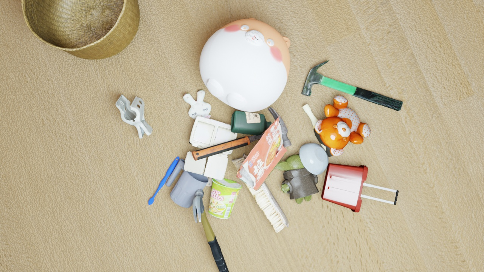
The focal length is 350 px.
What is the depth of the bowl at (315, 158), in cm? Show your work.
Edge pixels: (314, 143), (314, 174)
Actual span across the line of sight ≈ 9.8 cm
Span in the image = 174 - 143 = 31 px
Depth = focal length * actual span / span in the image = 350 * 9.8 / 31 = 110.6 cm
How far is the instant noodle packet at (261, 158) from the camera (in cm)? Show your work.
Edge pixels: (279, 118), (237, 177)
Actual span across the line of sight ≈ 20.0 cm
Span in the image = sqrt((279 - 237)^2 + (177 - 118)^2) = 72 px
Depth = focal length * actual span / span in the image = 350 * 20.0 / 72 = 97.2 cm
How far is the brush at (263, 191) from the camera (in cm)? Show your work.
Edge pixels: (238, 158), (282, 229)
Actual span across the line of sight ≈ 26.4 cm
Span in the image = sqrt((282 - 238)^2 + (229 - 158)^2) = 84 px
Depth = focal length * actual span / span in the image = 350 * 26.4 / 84 = 110.0 cm
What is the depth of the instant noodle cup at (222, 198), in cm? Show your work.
Edge pixels: (224, 178), (224, 218)
Actual span across the line of sight ≈ 12.7 cm
Span in the image = 218 - 178 = 40 px
Depth = focal length * actual span / span in the image = 350 * 12.7 / 40 = 111.1 cm
